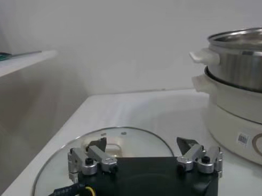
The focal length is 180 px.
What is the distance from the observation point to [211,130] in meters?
0.399

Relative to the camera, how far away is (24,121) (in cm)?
87.1

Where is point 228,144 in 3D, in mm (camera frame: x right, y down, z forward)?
(196, 94, 348)

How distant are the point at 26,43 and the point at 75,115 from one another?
38.2 centimetres

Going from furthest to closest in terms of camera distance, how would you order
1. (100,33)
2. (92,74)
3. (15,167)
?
(15,167) > (92,74) > (100,33)

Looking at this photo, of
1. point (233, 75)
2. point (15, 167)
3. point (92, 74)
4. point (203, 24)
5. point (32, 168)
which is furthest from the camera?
point (15, 167)

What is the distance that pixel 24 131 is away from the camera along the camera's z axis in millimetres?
900

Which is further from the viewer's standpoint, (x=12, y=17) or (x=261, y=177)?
(x=12, y=17)

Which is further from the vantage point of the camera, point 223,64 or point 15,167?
point 15,167

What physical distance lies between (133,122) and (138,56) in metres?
0.282

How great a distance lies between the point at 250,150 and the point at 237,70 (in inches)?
5.80

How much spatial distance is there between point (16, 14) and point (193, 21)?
661 mm

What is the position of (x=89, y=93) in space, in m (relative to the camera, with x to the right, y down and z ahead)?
(-0.178, -0.022, 0.766)

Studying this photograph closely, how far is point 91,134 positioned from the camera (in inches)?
18.73

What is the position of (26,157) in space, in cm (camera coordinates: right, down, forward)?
(-58.0, 33.2, 97.3)

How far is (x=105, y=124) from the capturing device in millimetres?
525

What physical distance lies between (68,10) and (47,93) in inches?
14.30

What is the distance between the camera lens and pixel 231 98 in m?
0.314

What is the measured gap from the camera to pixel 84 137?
0.470 m

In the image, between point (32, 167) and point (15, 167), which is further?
point (15, 167)

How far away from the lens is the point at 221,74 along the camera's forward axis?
32.6 cm

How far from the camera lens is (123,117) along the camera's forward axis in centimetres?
55.3

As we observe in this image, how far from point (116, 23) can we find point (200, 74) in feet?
1.216
